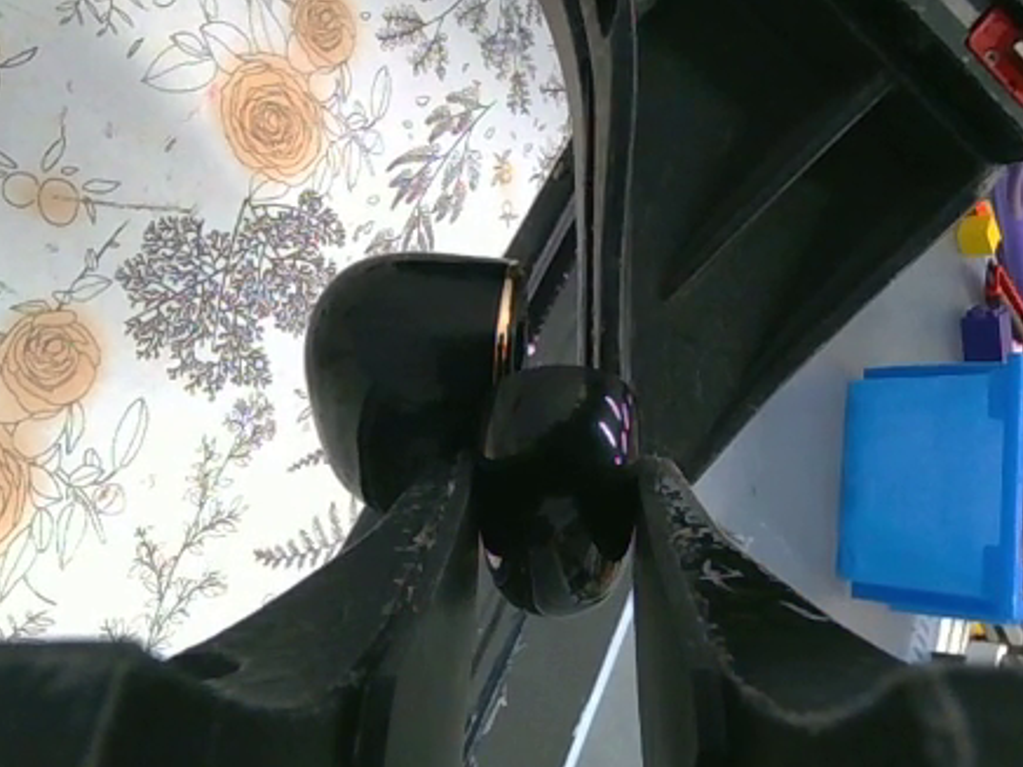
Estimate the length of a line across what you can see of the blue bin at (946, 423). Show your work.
Physical size ≈ 15.1 cm
Edges: (951, 363), (967, 619)
Apparent size = sqrt((967 - 951)^2 + (619 - 363)^2) = 256 px
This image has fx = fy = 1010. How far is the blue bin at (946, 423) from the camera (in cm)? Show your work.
Distance from the camera = focal length * physical size / apparent size = 1010 * 15.1 / 256 = 59.6 cm
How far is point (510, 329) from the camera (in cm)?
13.7
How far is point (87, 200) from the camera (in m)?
0.277
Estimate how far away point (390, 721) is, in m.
0.069
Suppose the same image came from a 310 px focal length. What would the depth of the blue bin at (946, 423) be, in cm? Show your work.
Distance from the camera = focal length * physical size / apparent size = 310 * 15.1 / 256 = 18.3 cm
